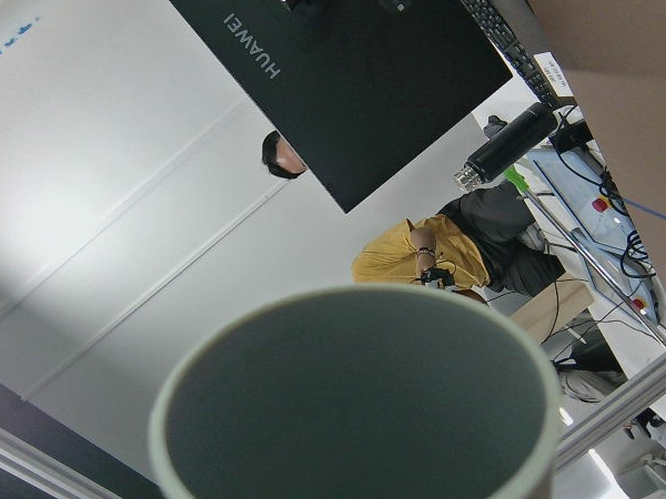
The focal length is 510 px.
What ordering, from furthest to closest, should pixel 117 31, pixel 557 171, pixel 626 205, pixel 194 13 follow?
pixel 117 31, pixel 557 171, pixel 626 205, pixel 194 13

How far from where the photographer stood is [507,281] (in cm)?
210.2

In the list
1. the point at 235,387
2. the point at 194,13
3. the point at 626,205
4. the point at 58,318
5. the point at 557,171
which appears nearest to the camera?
the point at 235,387

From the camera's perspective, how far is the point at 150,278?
2.60 meters

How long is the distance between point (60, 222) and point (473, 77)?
2275 millimetres

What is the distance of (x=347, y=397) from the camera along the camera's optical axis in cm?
14.6

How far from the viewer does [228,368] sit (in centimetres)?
13.1

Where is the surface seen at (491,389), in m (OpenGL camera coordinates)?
(0.039, -0.034, -0.126)

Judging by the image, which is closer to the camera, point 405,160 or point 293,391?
point 293,391

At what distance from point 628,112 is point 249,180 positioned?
2079 mm

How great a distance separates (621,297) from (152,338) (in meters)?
2.22

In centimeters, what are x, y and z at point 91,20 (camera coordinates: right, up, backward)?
(-105.3, 100.1, -220.3)

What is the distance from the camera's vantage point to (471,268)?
207.7cm

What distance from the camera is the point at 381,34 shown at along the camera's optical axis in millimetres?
725

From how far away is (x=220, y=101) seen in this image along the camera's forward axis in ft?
7.91

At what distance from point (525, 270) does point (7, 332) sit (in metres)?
2.48

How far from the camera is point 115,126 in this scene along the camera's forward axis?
2355 mm

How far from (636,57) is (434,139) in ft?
0.88

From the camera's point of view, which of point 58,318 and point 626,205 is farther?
point 58,318

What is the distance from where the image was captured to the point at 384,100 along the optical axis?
73.4cm

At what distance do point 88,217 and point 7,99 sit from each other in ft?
2.02

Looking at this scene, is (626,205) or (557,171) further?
(557,171)

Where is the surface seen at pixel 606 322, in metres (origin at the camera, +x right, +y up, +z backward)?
(0.940, -0.250, -1.775)
